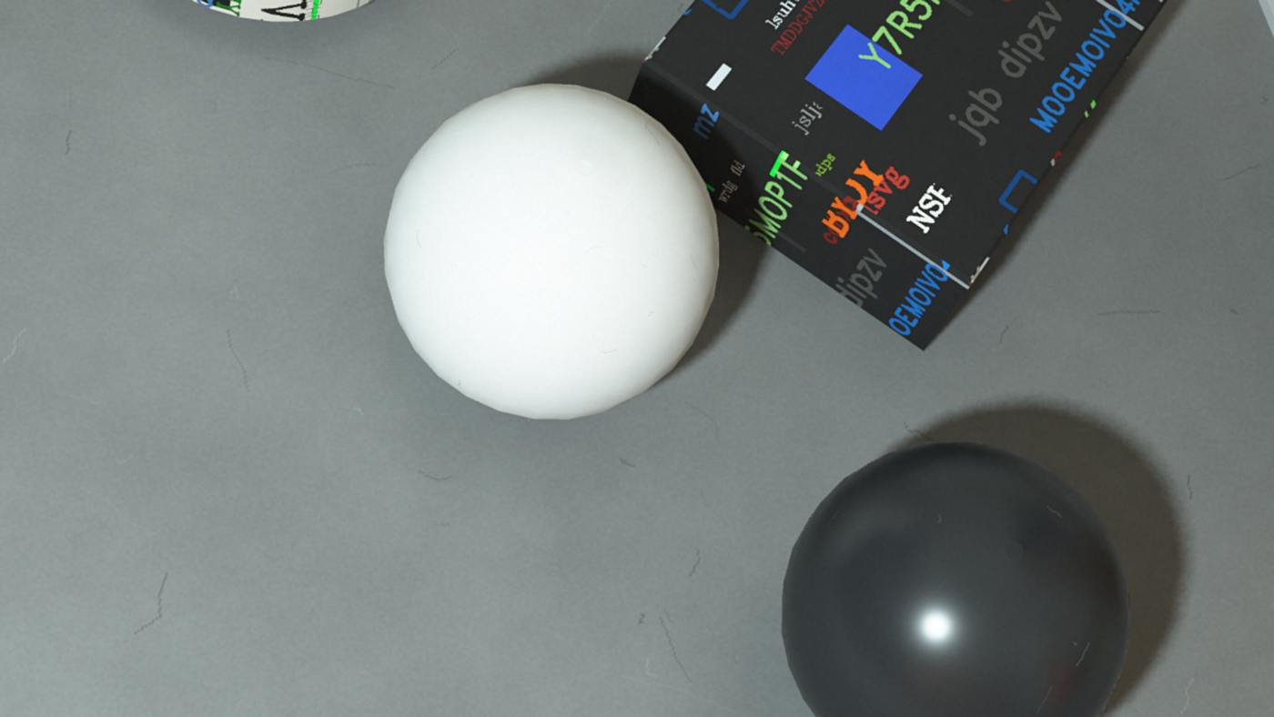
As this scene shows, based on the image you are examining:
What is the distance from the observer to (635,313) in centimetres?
39.5

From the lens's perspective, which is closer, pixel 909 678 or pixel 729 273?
pixel 909 678

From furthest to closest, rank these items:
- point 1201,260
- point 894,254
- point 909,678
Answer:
1. point 1201,260
2. point 894,254
3. point 909,678

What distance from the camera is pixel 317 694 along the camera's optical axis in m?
0.404

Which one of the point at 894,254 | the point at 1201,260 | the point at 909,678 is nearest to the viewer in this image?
the point at 909,678

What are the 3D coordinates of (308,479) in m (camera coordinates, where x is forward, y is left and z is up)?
(0.421, 0.056, -0.021)

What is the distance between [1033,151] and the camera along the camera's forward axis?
0.448 metres

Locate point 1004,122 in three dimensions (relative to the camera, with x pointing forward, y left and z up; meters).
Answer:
(0.450, -0.067, 0.043)

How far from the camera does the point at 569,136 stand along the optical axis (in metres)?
0.395

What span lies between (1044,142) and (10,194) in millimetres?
186

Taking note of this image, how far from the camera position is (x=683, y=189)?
1.320ft

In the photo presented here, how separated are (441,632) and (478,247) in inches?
2.68

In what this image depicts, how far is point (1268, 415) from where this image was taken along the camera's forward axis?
46.8 centimetres

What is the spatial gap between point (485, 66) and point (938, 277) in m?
0.096

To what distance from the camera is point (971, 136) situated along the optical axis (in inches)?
17.60

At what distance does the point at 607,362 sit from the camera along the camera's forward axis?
398 mm

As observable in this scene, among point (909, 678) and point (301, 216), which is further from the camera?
point (301, 216)

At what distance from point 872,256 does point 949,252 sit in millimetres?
16

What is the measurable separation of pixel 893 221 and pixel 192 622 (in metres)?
0.140

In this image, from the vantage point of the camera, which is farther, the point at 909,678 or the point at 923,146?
the point at 923,146

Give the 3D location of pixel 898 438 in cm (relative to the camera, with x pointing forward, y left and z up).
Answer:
(44.8, -4.8, -1.5)

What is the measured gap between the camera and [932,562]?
0.378 meters
